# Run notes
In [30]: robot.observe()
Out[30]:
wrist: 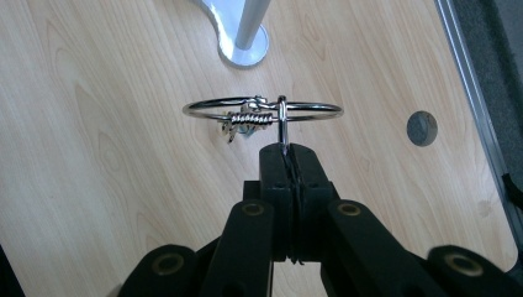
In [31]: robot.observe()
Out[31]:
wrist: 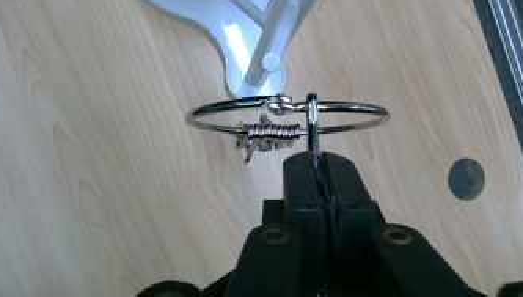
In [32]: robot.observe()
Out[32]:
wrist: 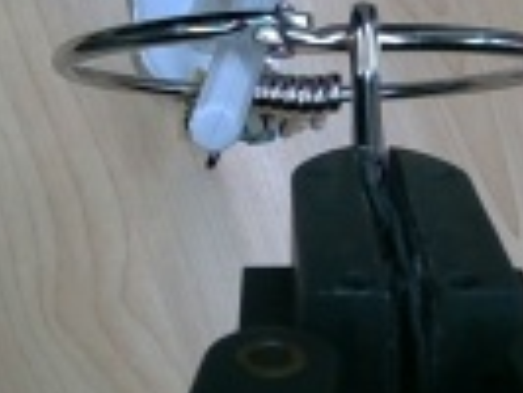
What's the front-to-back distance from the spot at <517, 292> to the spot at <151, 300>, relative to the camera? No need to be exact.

10 inches

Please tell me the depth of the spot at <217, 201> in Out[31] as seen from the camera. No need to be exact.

13 inches

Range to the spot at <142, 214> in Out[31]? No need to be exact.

13 inches

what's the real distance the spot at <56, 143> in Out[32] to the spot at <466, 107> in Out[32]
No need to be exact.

6 inches

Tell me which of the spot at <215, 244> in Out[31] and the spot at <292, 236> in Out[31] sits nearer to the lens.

the spot at <292, 236> in Out[31]

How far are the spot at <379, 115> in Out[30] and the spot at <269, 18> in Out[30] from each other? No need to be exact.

7 inches

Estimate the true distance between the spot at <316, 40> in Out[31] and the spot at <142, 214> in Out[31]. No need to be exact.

10 inches

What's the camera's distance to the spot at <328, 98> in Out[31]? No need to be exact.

14 inches

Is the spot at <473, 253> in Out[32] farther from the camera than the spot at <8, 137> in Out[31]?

no

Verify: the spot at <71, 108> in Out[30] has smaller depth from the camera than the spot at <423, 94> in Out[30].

yes

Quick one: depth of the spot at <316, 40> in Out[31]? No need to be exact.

14 inches

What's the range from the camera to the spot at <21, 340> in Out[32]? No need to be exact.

13 inches

